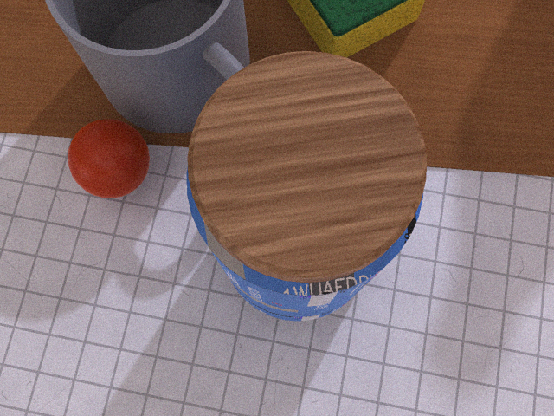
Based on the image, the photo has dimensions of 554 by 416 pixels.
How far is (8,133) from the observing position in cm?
34.4

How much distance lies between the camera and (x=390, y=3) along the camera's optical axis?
319mm

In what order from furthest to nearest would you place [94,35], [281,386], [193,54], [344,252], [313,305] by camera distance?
[94,35]
[281,386]
[193,54]
[313,305]
[344,252]

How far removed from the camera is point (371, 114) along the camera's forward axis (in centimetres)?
18.4

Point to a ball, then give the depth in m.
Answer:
(108, 159), 0.294 m

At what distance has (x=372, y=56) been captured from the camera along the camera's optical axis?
352 mm

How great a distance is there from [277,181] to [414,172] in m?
0.042

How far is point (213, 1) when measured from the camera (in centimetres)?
35.0

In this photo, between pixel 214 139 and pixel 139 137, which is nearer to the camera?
pixel 214 139

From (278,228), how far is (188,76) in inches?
5.33

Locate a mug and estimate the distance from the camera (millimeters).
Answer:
(164, 73), 272 millimeters

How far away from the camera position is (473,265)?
32.1 centimetres

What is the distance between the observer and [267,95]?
186mm

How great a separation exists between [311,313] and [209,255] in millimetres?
83

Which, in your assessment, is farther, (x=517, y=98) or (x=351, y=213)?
(x=517, y=98)

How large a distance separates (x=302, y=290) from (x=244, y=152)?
4.9 cm

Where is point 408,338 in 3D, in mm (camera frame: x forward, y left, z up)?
(311, -71, -70)

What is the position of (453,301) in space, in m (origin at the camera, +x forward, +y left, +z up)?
(0.316, -0.096, -0.051)

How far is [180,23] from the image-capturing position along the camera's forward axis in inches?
13.99
